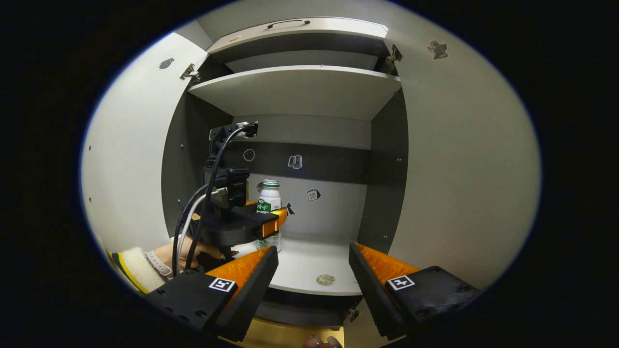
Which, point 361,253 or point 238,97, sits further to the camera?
point 238,97

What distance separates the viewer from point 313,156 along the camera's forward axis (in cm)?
45.0

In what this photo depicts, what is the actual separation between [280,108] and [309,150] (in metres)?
0.167

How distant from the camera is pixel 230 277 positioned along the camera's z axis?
7.6 centimetres

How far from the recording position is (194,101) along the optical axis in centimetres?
27.9

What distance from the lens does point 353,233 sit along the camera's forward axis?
454mm

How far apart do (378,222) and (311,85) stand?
0.365m

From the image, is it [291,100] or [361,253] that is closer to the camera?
[361,253]

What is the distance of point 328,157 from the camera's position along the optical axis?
445 millimetres

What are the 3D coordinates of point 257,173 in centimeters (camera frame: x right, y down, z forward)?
(-17.0, -1.6, 47.2)

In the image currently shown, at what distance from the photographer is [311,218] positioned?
18.26 inches

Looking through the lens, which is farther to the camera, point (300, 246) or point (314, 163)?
point (314, 163)

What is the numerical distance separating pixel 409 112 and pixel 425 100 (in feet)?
0.151

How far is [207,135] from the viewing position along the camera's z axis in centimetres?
37.7

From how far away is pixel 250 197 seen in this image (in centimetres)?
48.0

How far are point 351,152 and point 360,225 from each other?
0.836 ft

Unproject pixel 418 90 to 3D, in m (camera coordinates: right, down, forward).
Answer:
(0.148, -0.135, 0.138)
